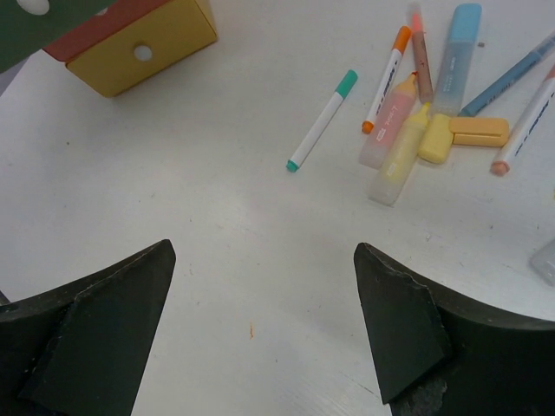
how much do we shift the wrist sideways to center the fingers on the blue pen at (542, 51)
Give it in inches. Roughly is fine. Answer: right 9
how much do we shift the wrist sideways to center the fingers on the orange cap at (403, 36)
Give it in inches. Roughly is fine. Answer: right 5
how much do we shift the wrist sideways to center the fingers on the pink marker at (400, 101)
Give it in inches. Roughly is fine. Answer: right 5
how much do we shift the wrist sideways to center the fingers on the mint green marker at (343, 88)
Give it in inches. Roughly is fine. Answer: right 3
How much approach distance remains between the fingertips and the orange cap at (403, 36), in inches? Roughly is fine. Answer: 11
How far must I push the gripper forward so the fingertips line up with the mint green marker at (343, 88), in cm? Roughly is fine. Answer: 24
